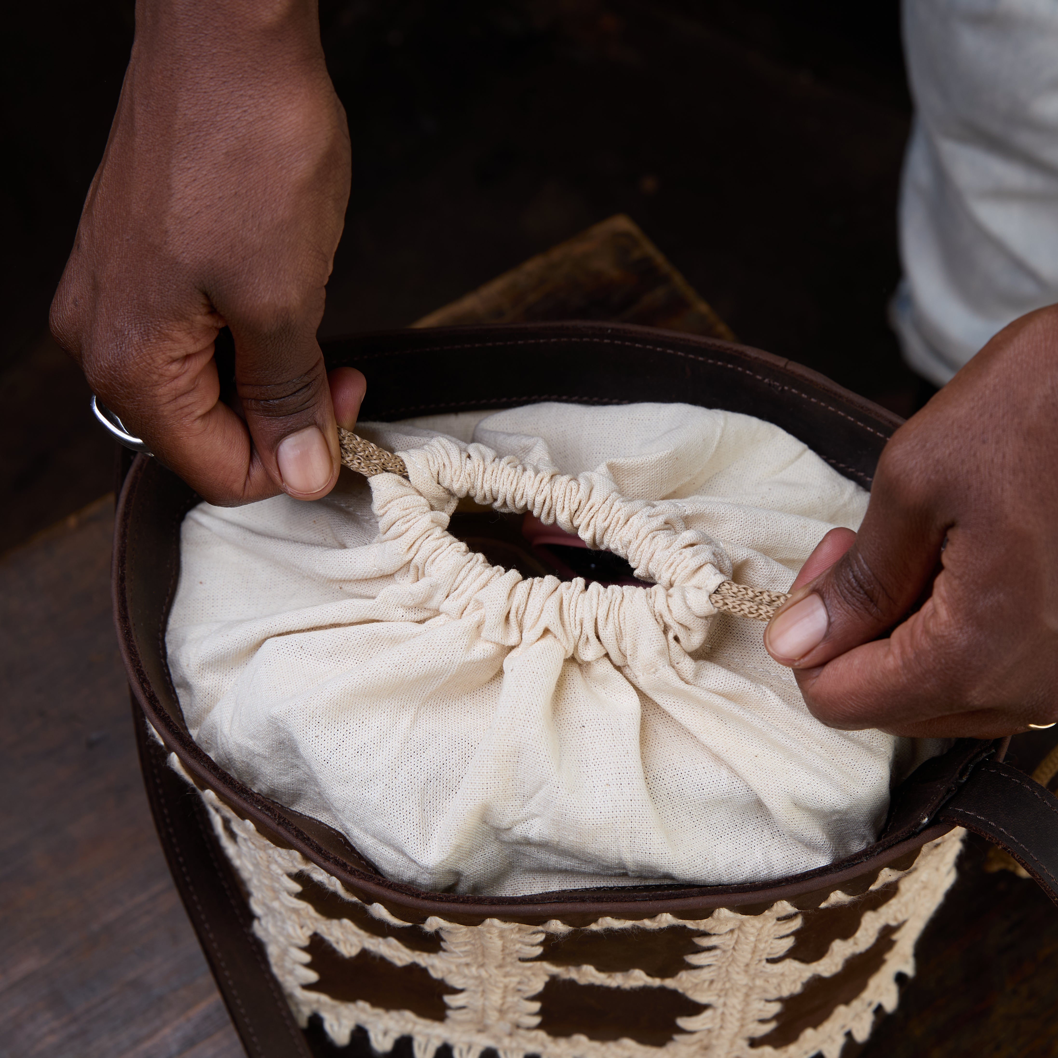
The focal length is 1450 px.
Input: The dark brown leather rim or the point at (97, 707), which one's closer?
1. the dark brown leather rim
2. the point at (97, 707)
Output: 1
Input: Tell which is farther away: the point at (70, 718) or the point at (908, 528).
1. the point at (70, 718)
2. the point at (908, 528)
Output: 1
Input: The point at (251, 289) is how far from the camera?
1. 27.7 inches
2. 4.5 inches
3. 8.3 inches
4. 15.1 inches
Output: 4
